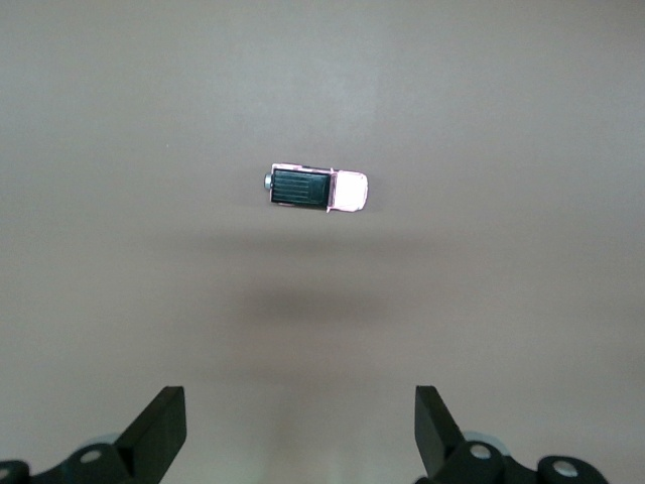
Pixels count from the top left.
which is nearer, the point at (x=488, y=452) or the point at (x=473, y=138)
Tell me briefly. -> I'd say the point at (x=488, y=452).
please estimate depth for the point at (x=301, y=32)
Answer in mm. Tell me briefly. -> About 470mm.
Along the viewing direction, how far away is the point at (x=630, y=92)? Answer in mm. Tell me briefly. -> Looks like 491mm.
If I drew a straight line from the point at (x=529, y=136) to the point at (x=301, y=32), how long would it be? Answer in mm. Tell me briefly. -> Straight line: 318mm.
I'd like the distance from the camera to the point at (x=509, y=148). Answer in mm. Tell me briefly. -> It's roughly 508mm from the lens.
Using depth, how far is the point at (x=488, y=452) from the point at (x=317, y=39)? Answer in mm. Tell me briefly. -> 483mm
